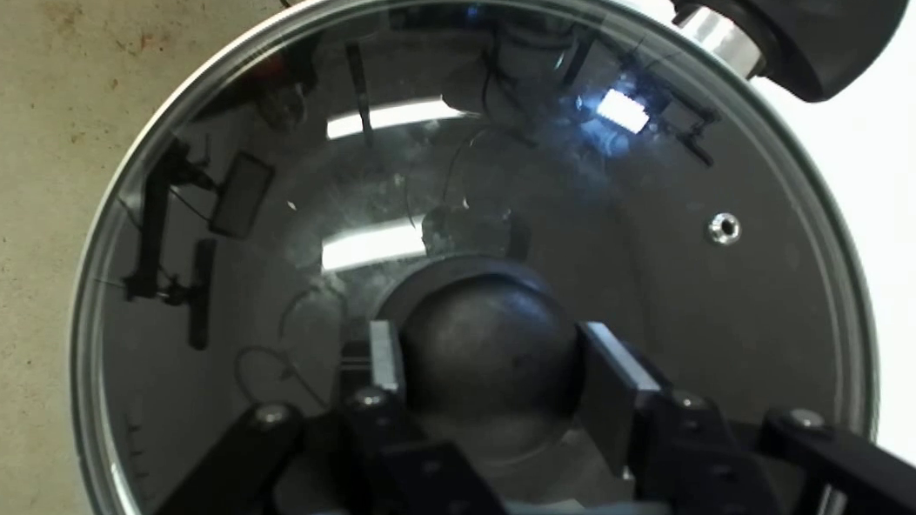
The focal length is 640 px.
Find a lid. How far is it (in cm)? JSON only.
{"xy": [437, 120], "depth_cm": 23.9}
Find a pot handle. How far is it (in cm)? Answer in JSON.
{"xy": [819, 27], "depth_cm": 20.6}
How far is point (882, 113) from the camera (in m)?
0.317
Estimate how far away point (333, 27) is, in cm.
22.4
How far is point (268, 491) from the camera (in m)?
0.101
